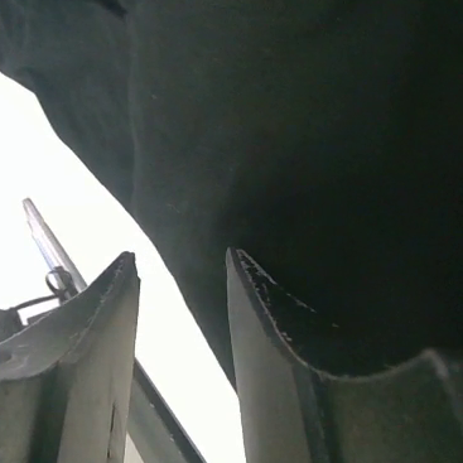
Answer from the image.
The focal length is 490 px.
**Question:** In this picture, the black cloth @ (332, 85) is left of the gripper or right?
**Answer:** right

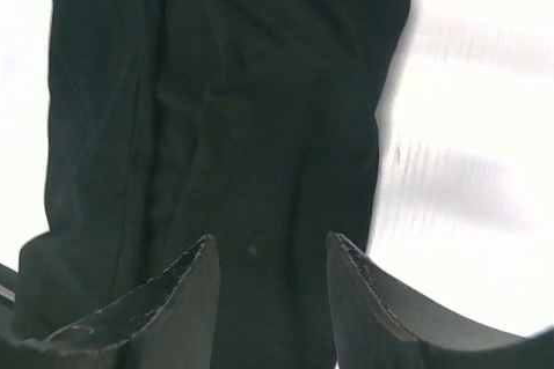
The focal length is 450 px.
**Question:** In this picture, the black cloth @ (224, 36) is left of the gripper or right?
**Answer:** left

